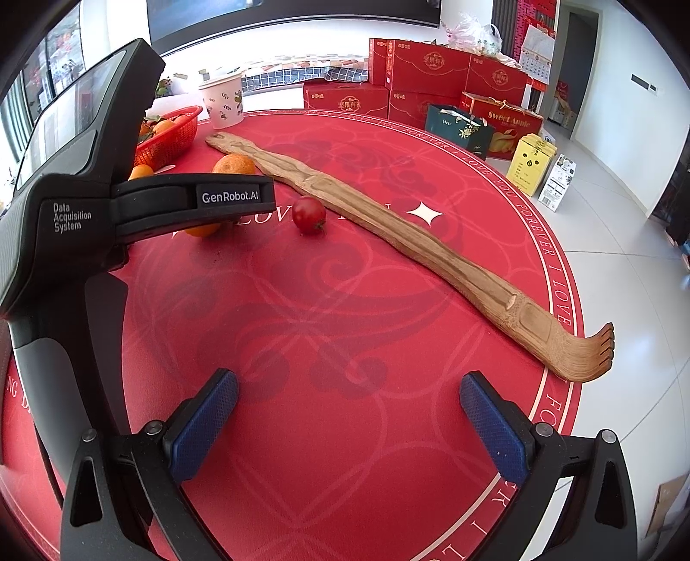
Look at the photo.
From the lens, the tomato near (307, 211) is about 15.6 centimeters away.
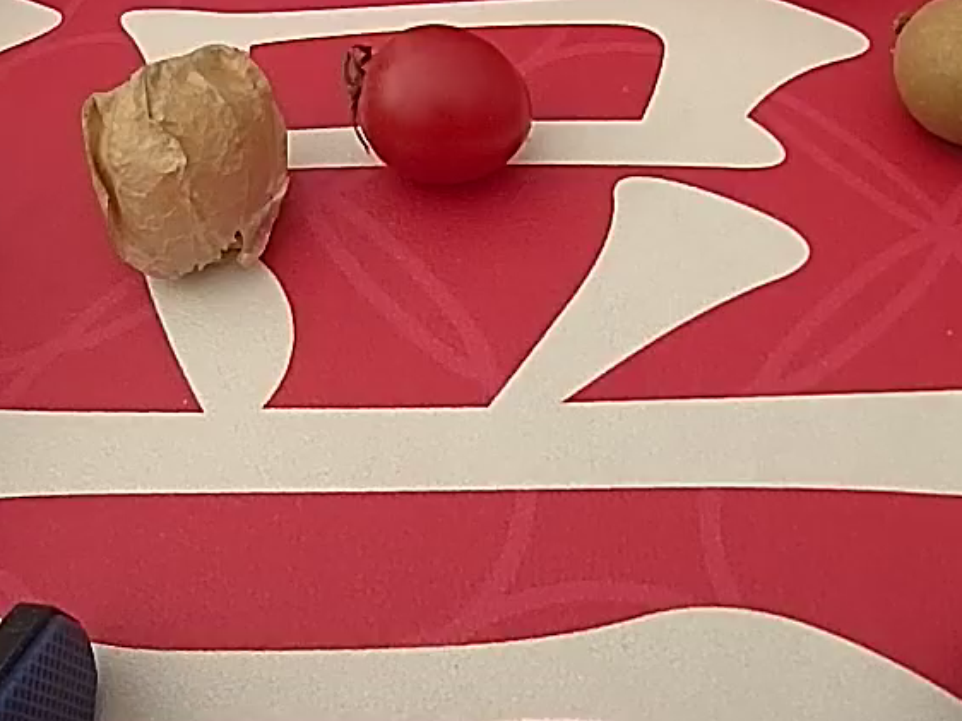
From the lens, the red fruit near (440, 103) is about 13.9 centimeters away.
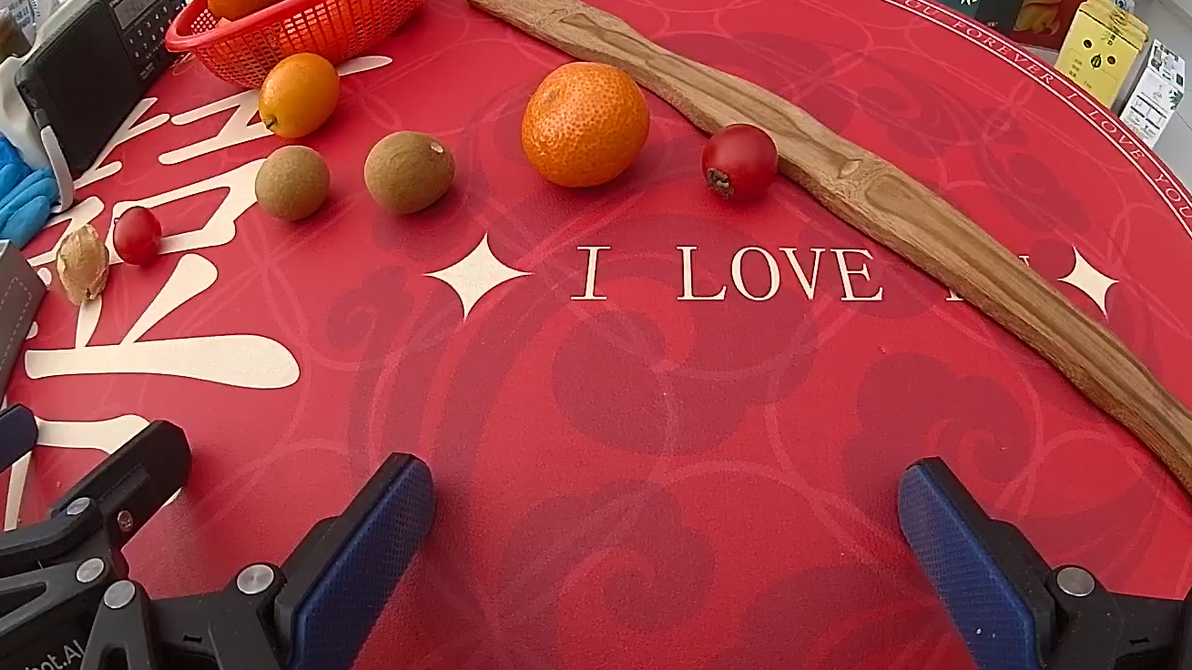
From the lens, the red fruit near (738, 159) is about 14.9 centimeters away.
